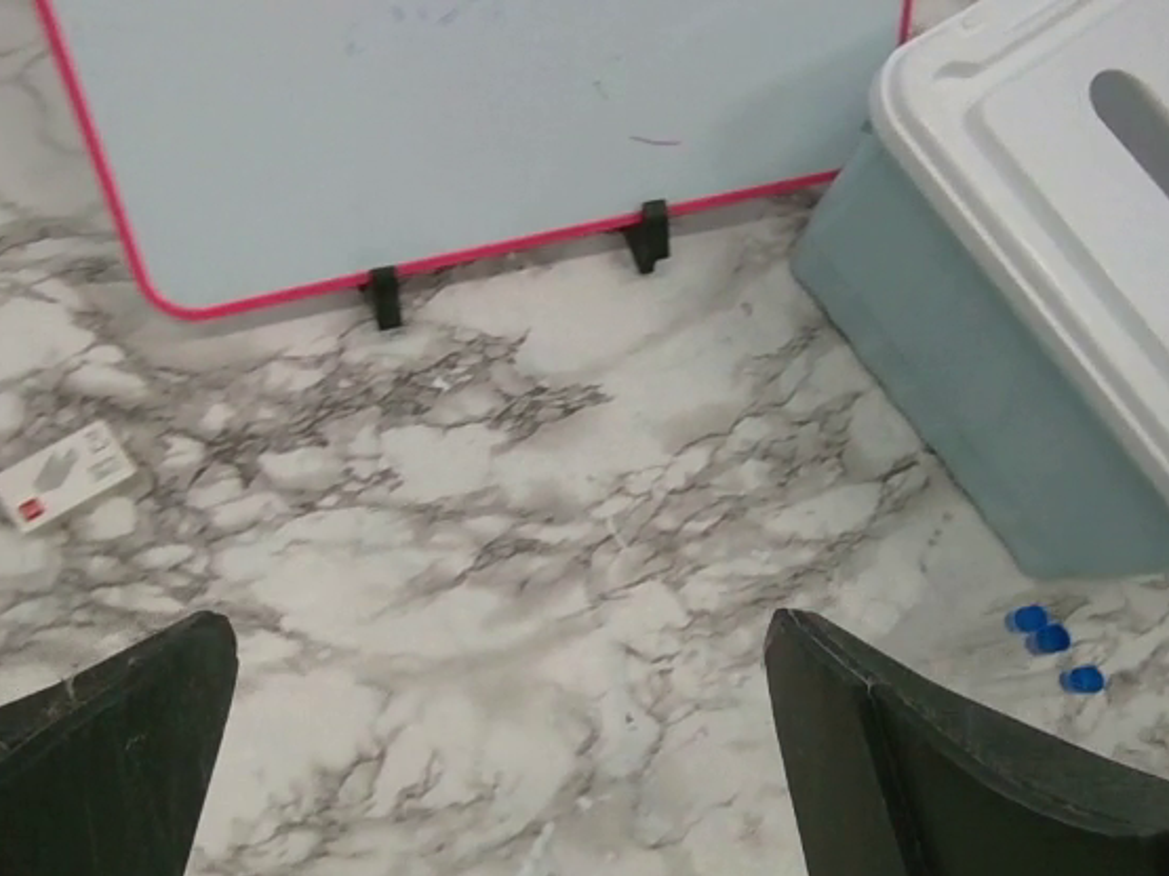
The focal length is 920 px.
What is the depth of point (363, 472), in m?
0.46
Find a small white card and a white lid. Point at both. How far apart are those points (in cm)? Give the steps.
Small white card: at (78, 468), depth ≈ 41.1 cm
White lid: at (1052, 93), depth ≈ 40.5 cm
Offset in the image plane ≈ 47.0 cm
Depth offset = 41.1 − 40.5 = 0.6 cm
Straight-line distance = √(offset in the image plane² + depth offset²) = √(47.0² + 0.6²) = 47.0 cm
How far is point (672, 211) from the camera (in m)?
0.50
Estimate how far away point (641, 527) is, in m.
0.48
